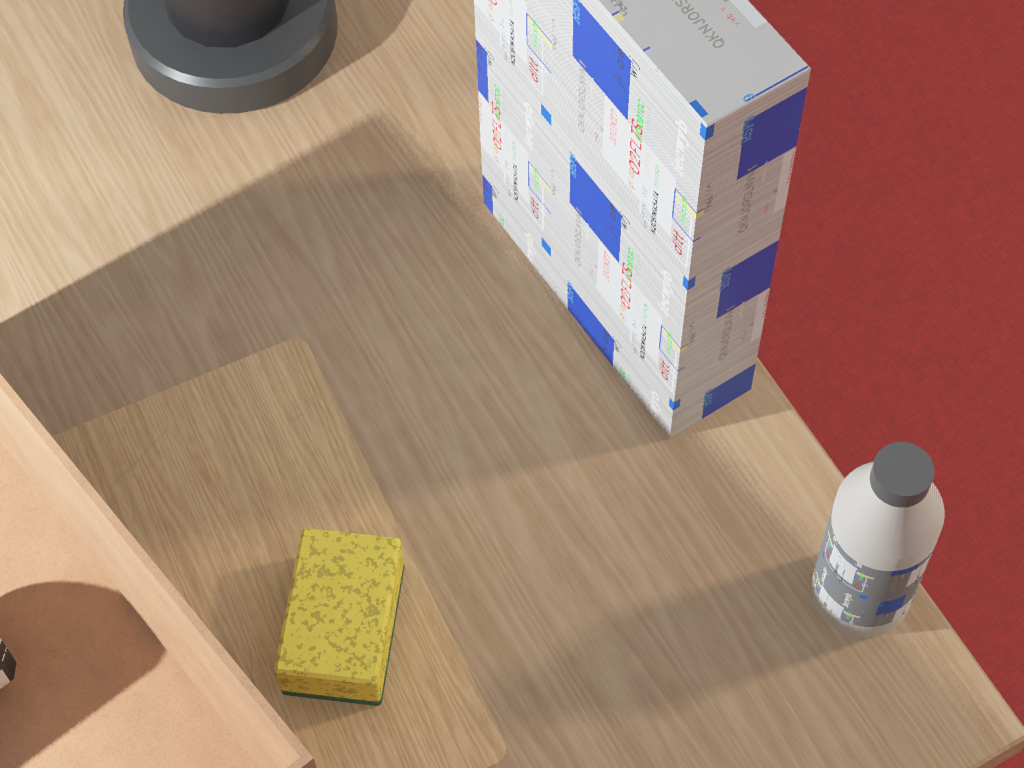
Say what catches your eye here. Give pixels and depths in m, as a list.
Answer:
- sponge (340, 617): 1.083 m
- bottle (878, 542): 1.017 m

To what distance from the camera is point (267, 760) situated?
3.380 ft

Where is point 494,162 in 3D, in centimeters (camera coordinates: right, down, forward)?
(-1.0, -13.2, 119.6)

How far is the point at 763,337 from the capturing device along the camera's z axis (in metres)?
2.054

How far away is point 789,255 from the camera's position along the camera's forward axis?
210.1 centimetres

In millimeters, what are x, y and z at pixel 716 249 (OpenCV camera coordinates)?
(103, -68, 1012)

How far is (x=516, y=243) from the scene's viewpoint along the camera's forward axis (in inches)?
48.79

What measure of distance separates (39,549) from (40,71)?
0.344 m

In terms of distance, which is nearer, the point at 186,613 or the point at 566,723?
the point at 186,613

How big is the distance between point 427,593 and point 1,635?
0.237 m

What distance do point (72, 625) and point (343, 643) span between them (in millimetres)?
161

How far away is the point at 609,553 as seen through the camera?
1140 millimetres

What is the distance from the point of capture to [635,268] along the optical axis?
1.079 meters

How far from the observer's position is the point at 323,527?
3.770 ft

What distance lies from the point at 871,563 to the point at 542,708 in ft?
0.652

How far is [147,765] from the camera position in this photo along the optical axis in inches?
42.54

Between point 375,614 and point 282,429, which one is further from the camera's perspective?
point 282,429

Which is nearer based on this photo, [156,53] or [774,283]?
[156,53]
